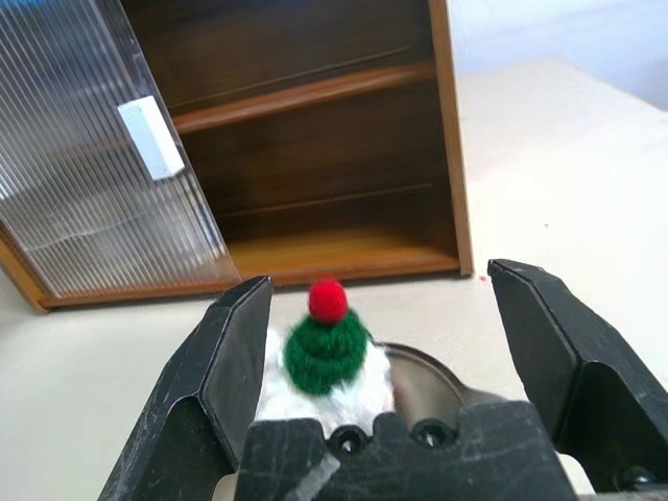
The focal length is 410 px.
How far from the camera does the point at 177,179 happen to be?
34.0 centimetres

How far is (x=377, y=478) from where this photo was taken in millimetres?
57

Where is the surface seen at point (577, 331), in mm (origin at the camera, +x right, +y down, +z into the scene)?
(44, 14, 71)

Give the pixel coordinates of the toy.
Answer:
[326,350]

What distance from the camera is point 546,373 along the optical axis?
0.250 ft

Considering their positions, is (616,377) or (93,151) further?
(93,151)

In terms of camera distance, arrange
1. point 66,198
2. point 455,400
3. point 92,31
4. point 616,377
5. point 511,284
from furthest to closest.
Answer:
point 66,198 → point 92,31 → point 455,400 → point 511,284 → point 616,377

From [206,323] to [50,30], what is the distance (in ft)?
1.054

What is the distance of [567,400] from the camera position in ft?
0.228

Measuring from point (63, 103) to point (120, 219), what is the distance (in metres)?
0.106

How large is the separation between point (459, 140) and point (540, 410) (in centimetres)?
24.9

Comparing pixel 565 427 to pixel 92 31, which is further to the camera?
pixel 92 31

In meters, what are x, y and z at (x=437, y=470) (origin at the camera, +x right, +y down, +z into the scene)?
(0.015, 0.031, 0.057)

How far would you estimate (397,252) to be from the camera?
1.212 feet

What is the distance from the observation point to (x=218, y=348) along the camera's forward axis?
0.248 feet

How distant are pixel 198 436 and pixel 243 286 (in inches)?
1.60

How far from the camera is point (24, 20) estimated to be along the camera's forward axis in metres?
0.289

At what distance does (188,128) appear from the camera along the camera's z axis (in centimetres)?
31.5
